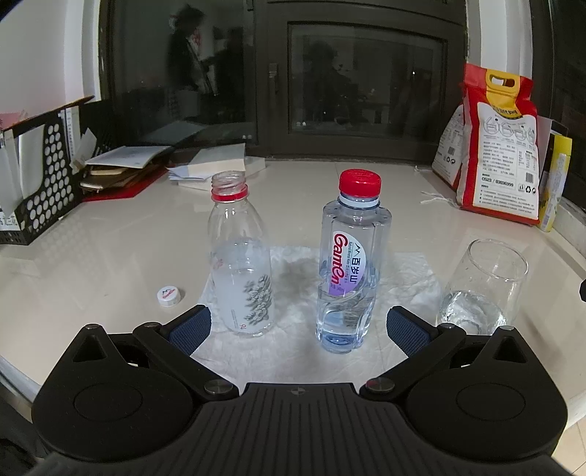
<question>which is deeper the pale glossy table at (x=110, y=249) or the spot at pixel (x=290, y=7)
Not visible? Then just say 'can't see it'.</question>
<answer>the spot at pixel (x=290, y=7)</answer>
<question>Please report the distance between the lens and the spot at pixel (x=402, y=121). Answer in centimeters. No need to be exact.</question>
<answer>84 centimeters</answer>
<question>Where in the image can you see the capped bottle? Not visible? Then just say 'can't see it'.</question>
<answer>(x=348, y=259)</answer>
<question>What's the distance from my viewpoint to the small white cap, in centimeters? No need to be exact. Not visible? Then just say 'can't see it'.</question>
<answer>32 centimeters</answer>
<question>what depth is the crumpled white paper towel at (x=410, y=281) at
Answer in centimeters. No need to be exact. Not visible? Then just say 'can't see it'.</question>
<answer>37 centimeters</answer>
